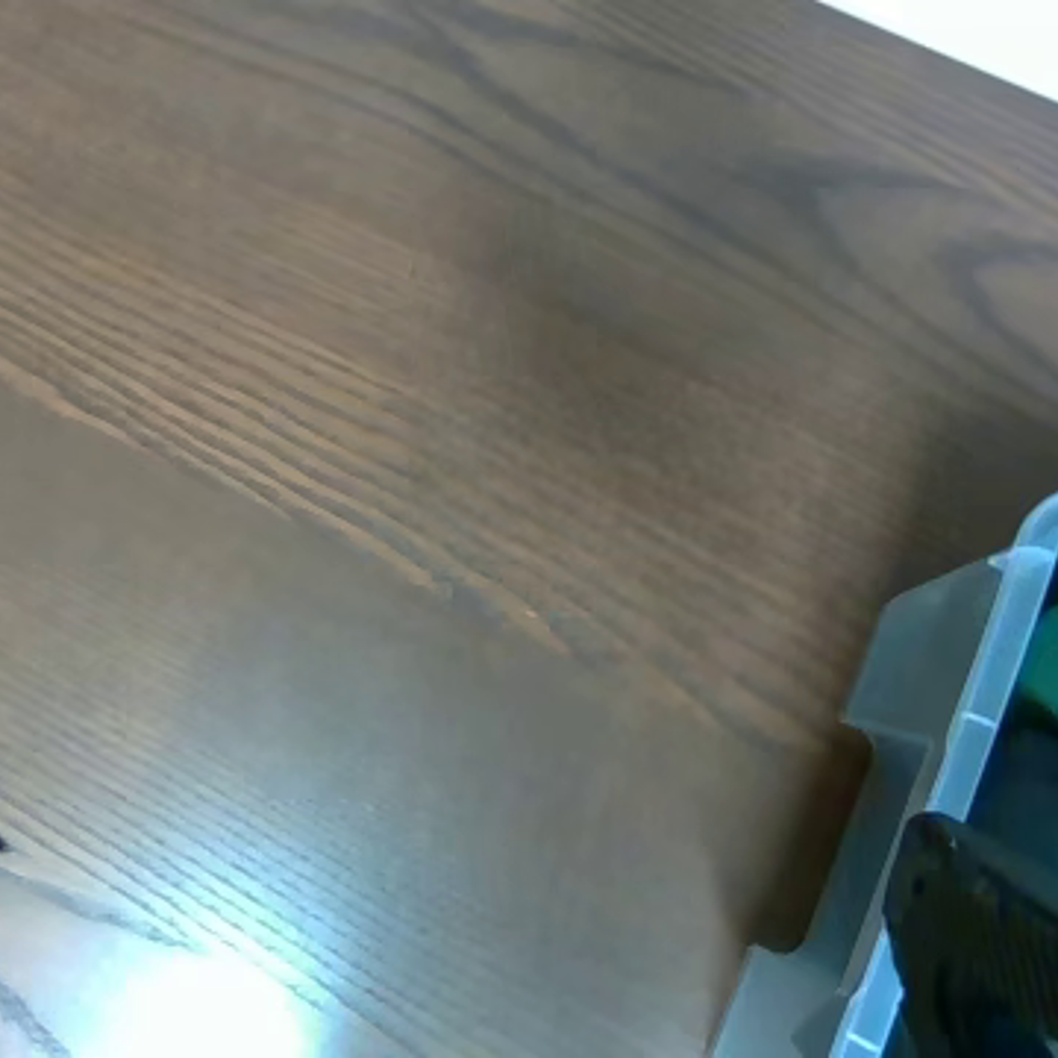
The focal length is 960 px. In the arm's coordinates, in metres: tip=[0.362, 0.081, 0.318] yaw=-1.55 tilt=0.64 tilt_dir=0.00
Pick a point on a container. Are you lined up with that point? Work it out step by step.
Container: pixel (933, 721)
Spot straight below the gripper: (397, 747)
Offset right in the image: about 0.175 m
Offset up in the image: about 0.013 m
Image right, in the arm's axes = (cos(yaw), sin(yaw)) = (cos(-1.55), sin(-1.55)) = (0.021, -1.000)
Image up, in the arm's axes = (-sin(yaw), cos(yaw)) = (1.000, 0.021)
Move = offset right * image right + offset up * image up = 0.175 * (0.021, -1.000) + 0.013 * (1.000, 0.021) = (0.017, -0.175) m
Goal = tip + move = (0.362, 0.081) + (0.017, -0.175) = (0.379, -0.094) m
Length of the move = sqrt(0.017^2 + (-0.175)^2) = 0.176 m
Lined up (within 0.02 m)? 0.176 >= 0.02, so no
